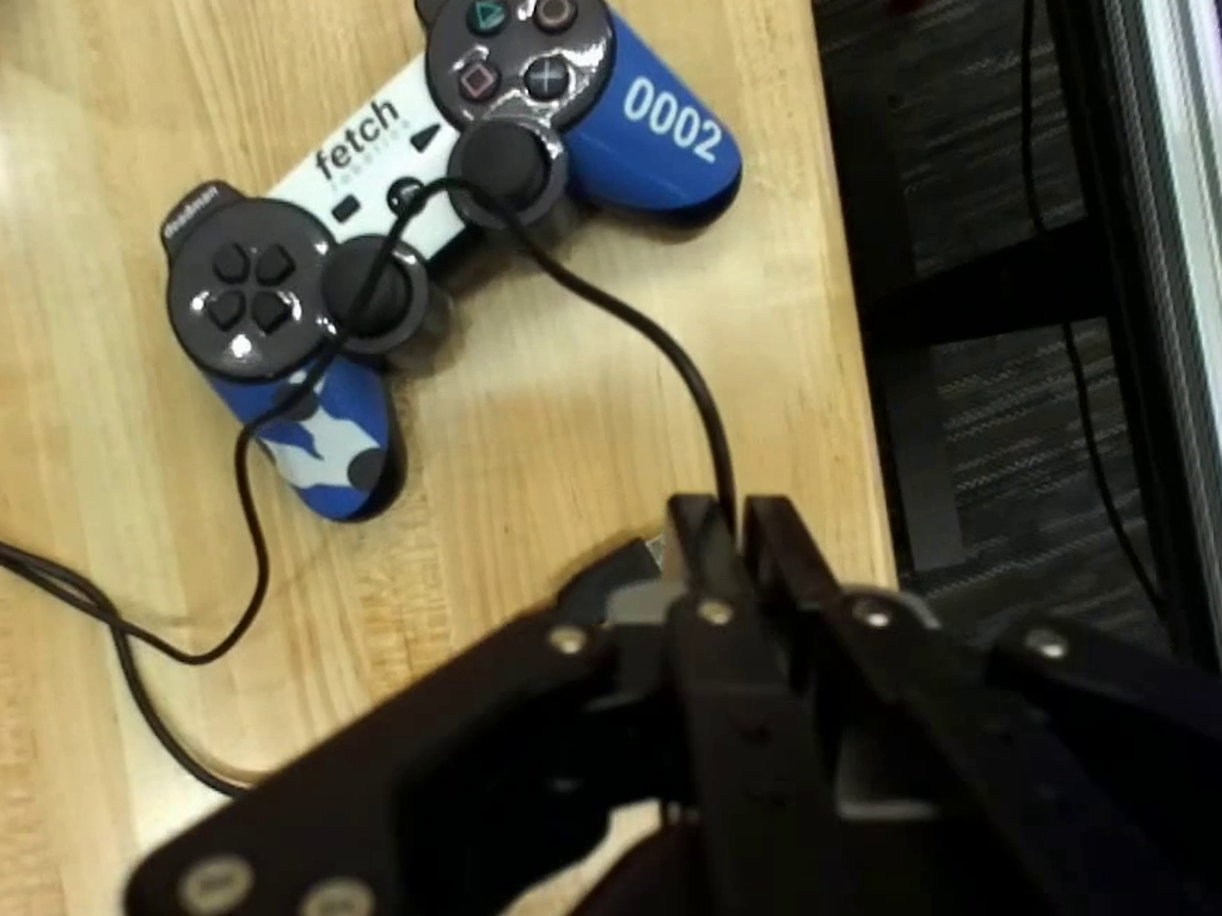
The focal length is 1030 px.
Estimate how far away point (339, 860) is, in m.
0.086
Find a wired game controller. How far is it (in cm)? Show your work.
Pixel: (540, 108)
Edges: (223, 401), (637, 38)
Size in pixels = √((637 − 223)² + (401 − 38)²) = 551 px
True size ≈ 13.9 cm
Depth = focal length × true size / size in pixels = 1030 × 13.9 / 551 = 26.0 cm
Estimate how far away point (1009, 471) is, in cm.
125.6
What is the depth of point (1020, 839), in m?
0.082
